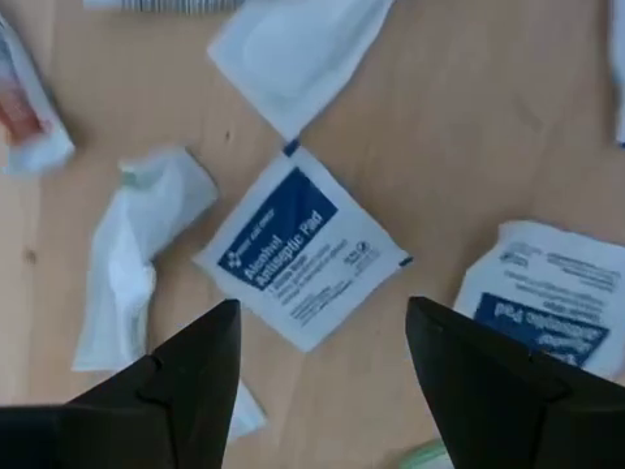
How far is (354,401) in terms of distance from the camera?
0.139 m

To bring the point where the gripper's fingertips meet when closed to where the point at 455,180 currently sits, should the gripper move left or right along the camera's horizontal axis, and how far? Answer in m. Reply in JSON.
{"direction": "right", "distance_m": 0.038}

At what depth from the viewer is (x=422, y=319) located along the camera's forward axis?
0.096 m

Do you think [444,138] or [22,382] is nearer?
[444,138]

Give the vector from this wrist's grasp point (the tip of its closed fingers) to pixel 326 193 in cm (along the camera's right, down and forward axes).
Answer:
(0.2, -3.2, 1.2)

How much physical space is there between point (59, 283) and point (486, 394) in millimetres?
125

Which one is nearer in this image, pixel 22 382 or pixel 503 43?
pixel 503 43

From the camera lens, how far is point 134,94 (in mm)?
116

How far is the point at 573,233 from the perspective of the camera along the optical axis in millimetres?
124

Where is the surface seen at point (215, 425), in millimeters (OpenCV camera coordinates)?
(-19, 37, 79)

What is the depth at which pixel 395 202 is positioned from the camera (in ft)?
0.403

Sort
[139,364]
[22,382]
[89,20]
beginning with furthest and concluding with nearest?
1. [22,382]
2. [89,20]
3. [139,364]

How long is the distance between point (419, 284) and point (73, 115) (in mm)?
113

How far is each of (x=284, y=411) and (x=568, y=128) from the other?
11.9 centimetres

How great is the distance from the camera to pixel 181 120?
0.117m

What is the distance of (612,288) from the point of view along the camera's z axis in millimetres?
128

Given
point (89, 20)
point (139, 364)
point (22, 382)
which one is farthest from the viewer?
point (22, 382)

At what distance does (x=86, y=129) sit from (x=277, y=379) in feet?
0.318

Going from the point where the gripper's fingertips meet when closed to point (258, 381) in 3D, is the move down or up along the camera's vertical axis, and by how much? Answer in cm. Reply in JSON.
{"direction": "down", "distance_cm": 2.8}

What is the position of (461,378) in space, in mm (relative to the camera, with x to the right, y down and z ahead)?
(28, 27, 81)

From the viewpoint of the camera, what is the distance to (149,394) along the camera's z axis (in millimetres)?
59

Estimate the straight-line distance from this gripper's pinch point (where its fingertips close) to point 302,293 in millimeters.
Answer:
20

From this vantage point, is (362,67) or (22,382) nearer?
(362,67)

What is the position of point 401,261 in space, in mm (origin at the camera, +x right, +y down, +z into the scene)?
(26, 8, 127)

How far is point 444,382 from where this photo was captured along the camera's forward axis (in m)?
0.087

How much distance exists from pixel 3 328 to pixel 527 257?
0.169m

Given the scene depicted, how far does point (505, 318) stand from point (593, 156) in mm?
51
